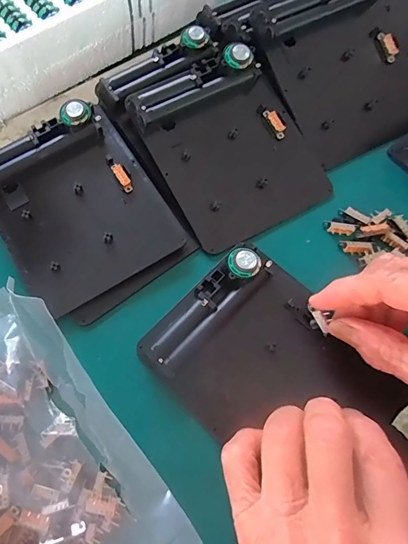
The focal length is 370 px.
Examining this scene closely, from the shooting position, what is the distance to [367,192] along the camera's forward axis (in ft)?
1.013

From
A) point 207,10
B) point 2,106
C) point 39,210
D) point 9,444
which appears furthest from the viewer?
point 207,10

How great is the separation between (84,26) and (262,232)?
0.714 feet

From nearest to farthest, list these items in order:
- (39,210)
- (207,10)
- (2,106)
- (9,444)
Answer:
(9,444), (39,210), (2,106), (207,10)

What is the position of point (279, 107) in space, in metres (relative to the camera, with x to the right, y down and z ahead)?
(0.053, -0.128, 0.299)

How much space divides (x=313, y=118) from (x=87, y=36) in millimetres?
194

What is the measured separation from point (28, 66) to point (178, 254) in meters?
0.194

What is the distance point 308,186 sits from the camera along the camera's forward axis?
29.5cm

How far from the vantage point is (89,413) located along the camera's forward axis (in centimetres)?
21.1

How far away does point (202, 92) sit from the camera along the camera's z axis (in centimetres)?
27.1

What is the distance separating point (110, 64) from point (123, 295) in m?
0.229

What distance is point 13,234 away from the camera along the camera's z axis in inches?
9.13

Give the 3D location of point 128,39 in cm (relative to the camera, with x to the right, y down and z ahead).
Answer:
(-7.0, -21.1, 31.9)

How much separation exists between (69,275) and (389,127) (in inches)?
10.87

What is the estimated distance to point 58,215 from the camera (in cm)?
24.4

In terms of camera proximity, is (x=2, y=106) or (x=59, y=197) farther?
(x=2, y=106)

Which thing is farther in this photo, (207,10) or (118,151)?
(207,10)

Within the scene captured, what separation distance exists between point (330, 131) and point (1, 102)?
0.865ft

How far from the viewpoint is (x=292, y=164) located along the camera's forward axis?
294 mm

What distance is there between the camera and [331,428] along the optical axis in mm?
189

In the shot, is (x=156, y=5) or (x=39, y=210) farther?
(x=156, y=5)

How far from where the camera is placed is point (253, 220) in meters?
0.280

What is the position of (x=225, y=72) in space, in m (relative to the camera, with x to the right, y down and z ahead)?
(0.013, -0.149, 0.278)
